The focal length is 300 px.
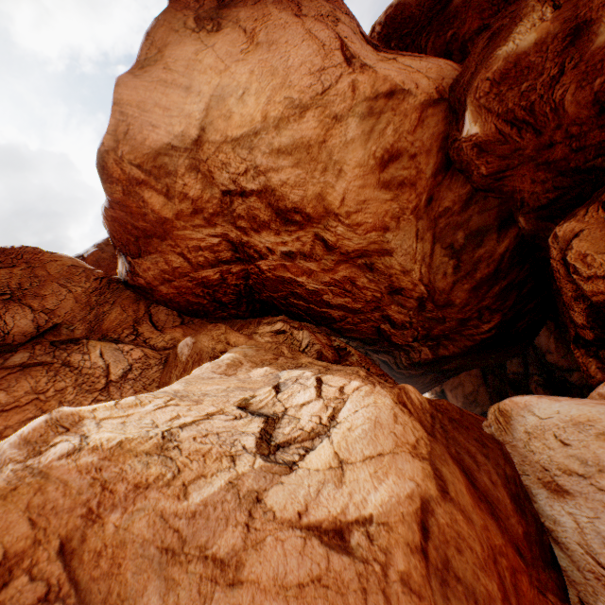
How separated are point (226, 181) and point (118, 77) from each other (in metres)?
6.06

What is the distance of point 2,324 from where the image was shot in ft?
52.3

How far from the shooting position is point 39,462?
4.32 m

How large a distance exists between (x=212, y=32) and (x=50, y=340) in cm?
1639

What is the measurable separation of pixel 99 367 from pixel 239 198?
33.5ft

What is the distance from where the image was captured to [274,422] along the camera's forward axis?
251 inches

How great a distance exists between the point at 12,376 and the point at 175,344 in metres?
6.76

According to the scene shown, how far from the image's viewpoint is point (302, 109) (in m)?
11.7

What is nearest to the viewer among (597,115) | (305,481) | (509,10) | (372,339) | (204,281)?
(305,481)

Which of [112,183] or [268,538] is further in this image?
[112,183]

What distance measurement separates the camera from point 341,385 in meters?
6.95

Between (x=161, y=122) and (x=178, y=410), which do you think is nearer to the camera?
(x=178, y=410)

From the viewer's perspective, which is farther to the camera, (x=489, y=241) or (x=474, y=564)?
(x=489, y=241)

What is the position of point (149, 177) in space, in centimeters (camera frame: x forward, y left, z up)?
(1329, 671, 550)

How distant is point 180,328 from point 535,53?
20230 mm

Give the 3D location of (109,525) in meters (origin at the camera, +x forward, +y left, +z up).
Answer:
(3.98, 2.54, -2.93)

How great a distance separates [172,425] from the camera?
19.1 ft

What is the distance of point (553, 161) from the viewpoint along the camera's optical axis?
36.4 ft

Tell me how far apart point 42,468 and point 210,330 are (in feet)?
35.6

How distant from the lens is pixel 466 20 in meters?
21.1

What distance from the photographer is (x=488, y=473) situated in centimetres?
602

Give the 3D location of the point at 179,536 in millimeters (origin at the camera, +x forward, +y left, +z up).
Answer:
(4031, 1644, -3118)

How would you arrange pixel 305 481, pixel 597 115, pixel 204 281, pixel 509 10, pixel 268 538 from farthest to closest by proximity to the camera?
pixel 204 281 → pixel 509 10 → pixel 597 115 → pixel 305 481 → pixel 268 538
